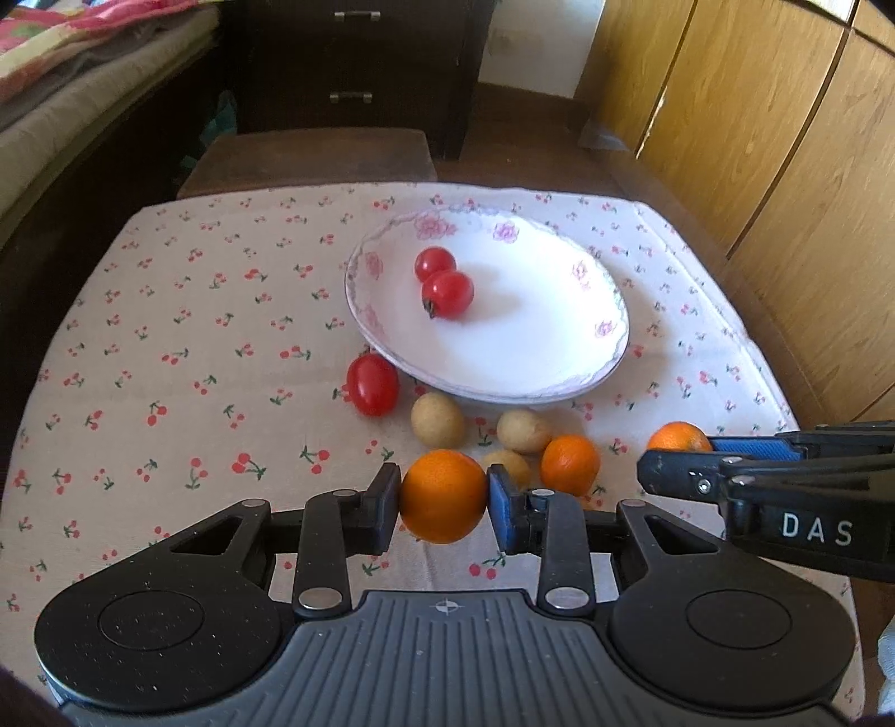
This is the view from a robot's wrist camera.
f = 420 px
Query: If your eyes travel down the frame, which of the orange near 442,501 or the tomato near 371,382 is the final one they meet?
Result: the orange
Query: If the picture were flipped upside down, would the orange near 442,501 be above the tomato near 371,382?
Result: yes
